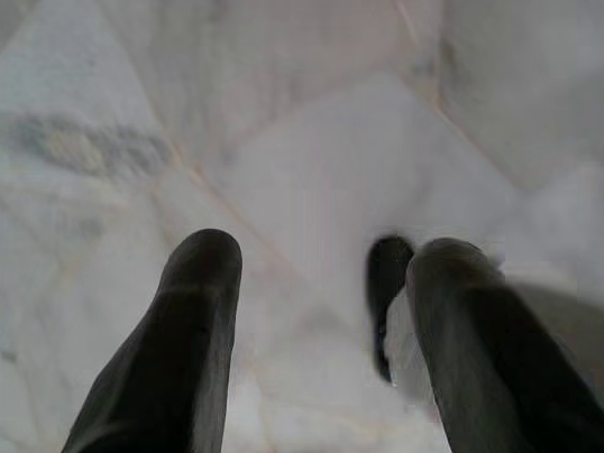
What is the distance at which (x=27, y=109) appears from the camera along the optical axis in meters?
0.702

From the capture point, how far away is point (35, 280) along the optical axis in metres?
0.712

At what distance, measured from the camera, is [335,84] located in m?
0.623

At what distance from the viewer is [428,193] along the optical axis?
2.008 feet

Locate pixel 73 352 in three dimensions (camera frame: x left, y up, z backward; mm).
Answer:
(365, -202, -708)

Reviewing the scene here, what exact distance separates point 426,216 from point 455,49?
8.65 inches

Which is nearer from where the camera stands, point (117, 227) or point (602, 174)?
point (602, 174)

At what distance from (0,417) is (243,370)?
453 millimetres

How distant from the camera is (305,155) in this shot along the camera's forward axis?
632mm

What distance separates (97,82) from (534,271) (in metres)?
0.678

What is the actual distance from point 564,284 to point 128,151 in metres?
0.636

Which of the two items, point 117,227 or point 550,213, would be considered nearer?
point 550,213

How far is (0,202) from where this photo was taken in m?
0.717

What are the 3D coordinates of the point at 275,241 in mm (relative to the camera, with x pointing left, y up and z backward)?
(38, -22, -644)

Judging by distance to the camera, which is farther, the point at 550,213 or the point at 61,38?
the point at 61,38

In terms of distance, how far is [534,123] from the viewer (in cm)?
59.2

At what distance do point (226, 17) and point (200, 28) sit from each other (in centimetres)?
4.0

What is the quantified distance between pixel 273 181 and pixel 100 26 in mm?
351

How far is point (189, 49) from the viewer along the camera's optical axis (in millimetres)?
654

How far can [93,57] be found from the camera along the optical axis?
0.679 meters

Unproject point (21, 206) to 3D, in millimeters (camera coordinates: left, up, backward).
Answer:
(445, 31, -710)
